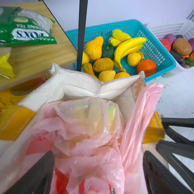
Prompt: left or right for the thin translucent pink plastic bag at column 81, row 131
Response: Confirmed: left.

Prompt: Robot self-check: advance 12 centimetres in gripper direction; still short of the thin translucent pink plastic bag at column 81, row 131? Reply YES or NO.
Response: NO

